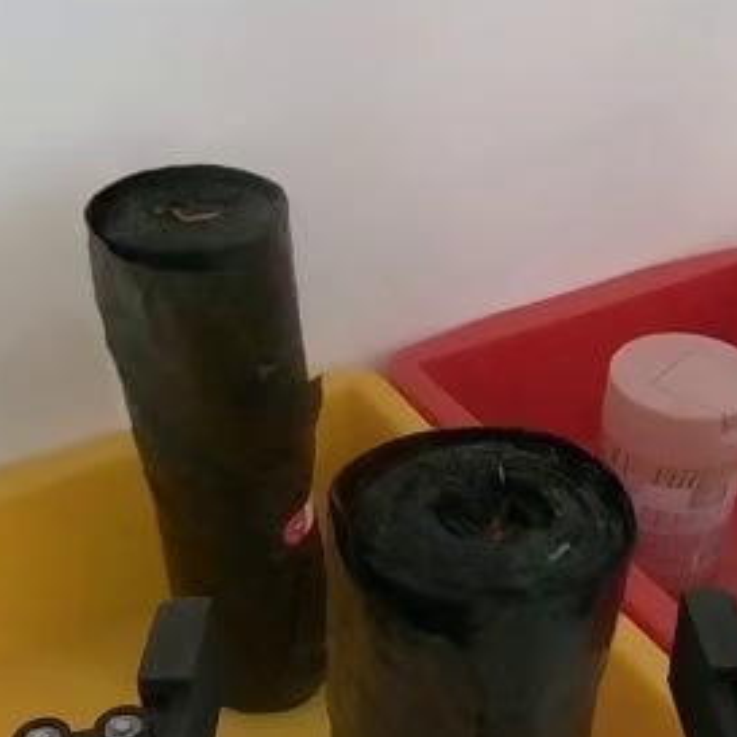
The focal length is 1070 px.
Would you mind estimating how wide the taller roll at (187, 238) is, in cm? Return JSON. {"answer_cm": 4.4}
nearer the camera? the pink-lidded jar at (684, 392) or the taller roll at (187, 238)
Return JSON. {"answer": "taller roll"}
